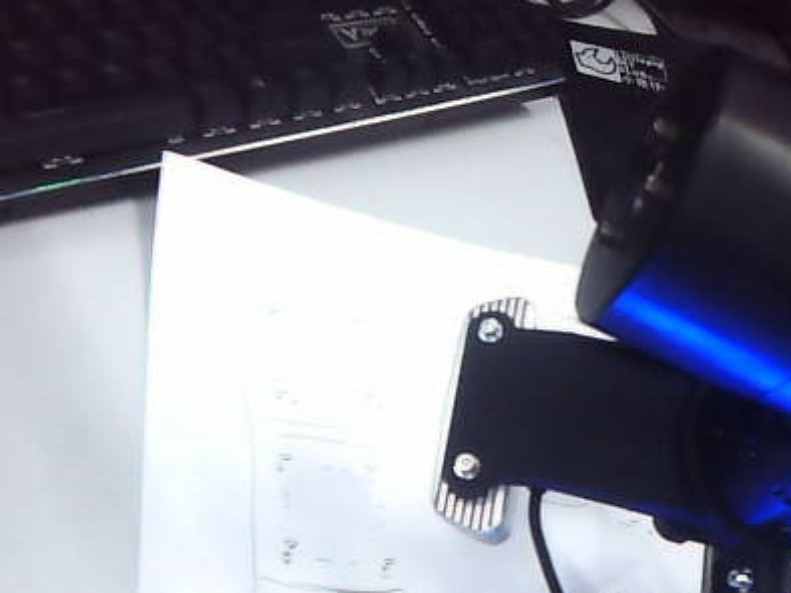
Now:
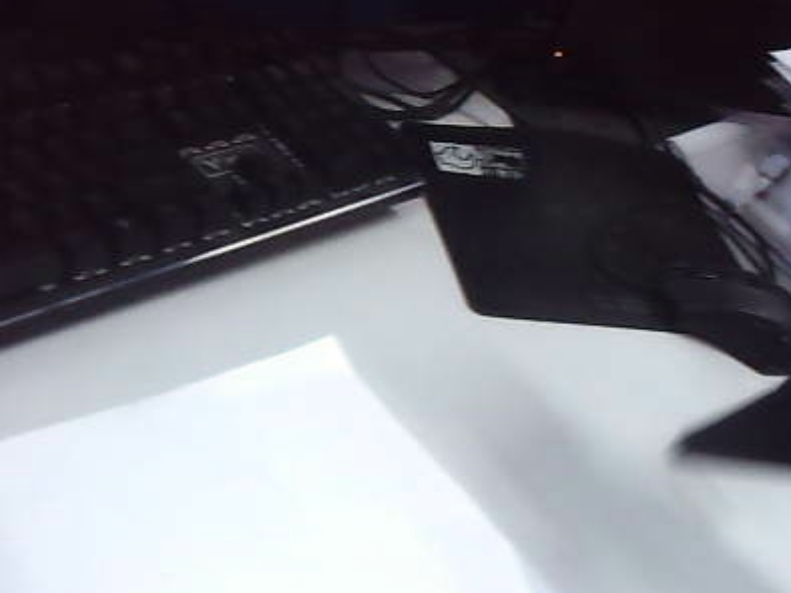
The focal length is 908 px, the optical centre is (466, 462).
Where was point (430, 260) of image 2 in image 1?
[558, 165]
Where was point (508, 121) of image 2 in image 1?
[653, 28]
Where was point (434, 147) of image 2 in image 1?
[575, 47]
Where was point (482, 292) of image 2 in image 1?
[606, 201]
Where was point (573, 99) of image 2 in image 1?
[724, 13]
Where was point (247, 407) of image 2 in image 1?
[361, 291]
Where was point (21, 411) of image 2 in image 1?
[138, 264]
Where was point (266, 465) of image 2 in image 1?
[374, 353]
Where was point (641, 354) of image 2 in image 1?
hidden
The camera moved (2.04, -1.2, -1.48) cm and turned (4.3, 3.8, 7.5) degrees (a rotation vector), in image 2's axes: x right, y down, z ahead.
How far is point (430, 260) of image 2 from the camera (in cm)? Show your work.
In image 1: (558, 165)
Lens distortion: small
Corrected for the turn = (558, 165) rotated by (-4.3, -3.8, -7.5) degrees = (462, 234)
Disparity in x = 462 - 430 = 32 px
Pixels from centre = 462 - 466 = -4 px
Depth = (focal length × move right - pixels from centre × move ahead) / disparity = (908 × 2.04 - (-4) × (-1.48)) / 32 = (1852.32 - 5.92) / 32 = 1846.4 / 32 = 57.7 cm
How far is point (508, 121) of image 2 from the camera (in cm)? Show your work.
In image 1: (653, 28)
Lens distortion: small
Corrected for the turn = (653, 28) rotated by (-4.3, -3.8, -7.5) degrees = (535, 97)
Disparity in x = 535 - 508 = 27 px
Pixels from centre = 535 - 466 = 69 px
Depth = (focal length × move right - pixels from centre × move ahead) / disparity = (908 × 2.04 - 69 × (-1.48)) / 27 = (1852.32 - (-102.12)) / 27 = 1954.44 / 27 = 72.4 cm
